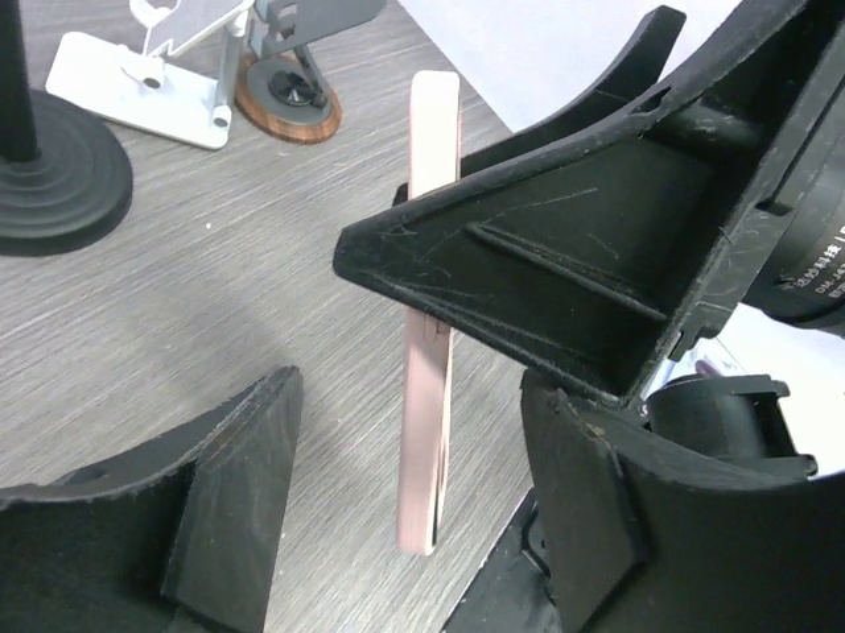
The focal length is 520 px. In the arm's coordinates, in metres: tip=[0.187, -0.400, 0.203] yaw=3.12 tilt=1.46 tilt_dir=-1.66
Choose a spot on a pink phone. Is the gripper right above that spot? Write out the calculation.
Pink phone: pixel (436, 91)
Spot straight below the gripper: (412, 382)
Gap right in the image: about -0.023 m, after correcting for the viewing angle (in raw pixels, the point is right of the landing spot)
Gap up in the image: about 0.052 m
Image right, in the arm's axes = (cos(yaw), sin(yaw)) = (cos(3.12), sin(3.12)) = (-1.000, 0.022)
Image up, in the arm's axes = (-sin(yaw), cos(yaw)) = (-0.022, -1.000)
Move = gap right * image right + gap up * image up = -0.023 * (-1.000, 0.022) + 0.052 * (-0.022, -1.000) = (0.022, -0.053) m
New position = tip + move = (0.187, -0.400) + (0.022, -0.053) = (0.209, -0.453) m
Length of the move = sqrt(0.022^2 + (-0.053)^2) = 0.057 m
Lined up (within 0.02 m)? 0.057 >= 0.02, so no
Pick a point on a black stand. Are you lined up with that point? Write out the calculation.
Black stand: pixel (66, 170)
Spot straight below the gripper: (412, 382)
Gap right in the image: about -0.141 m
Gap up in the image: about 0.167 m
Image right, in the arm's axes = (cos(yaw), sin(yaw)) = (cos(3.12), sin(3.12)) = (-1.000, 0.022)
Image up, in the arm's axes = (-sin(yaw), cos(yaw)) = (-0.022, -1.000)
Move = gap right * image right + gap up * image up = -0.141 * (-1.000, 0.022) + 0.167 * (-0.022, -1.000) = (0.137, -0.170) m
New position = tip + move = (0.187, -0.400) + (0.137, -0.170) = (0.324, -0.570) m
Length of the move = sqrt(0.137^2 + (-0.170)^2) = 0.218 m
Lined up (within 0.02 m)? 0.218 >= 0.02, so no
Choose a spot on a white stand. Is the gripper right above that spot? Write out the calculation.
White stand: pixel (95, 65)
Spot straight below the gripper: (412, 382)
Gap right in the image: about -0.155 m
Gap up in the image: about 0.266 m
Image right, in the arm's axes = (cos(yaw), sin(yaw)) = (cos(3.12), sin(3.12)) = (-1.000, 0.022)
Image up, in the arm's axes = (-sin(yaw), cos(yaw)) = (-0.022, -1.000)
Move = gap right * image right + gap up * image up = -0.155 * (-1.000, 0.022) + 0.266 * (-0.022, -1.000) = (0.149, -0.269) m
New position = tip + move = (0.187, -0.400) + (0.149, -0.269) = (0.336, -0.669) m
Length of the move = sqrt(0.149^2 + (-0.269)^2) = 0.308 m
Lined up (within 0.02 m)? 0.308 >= 0.02, so no
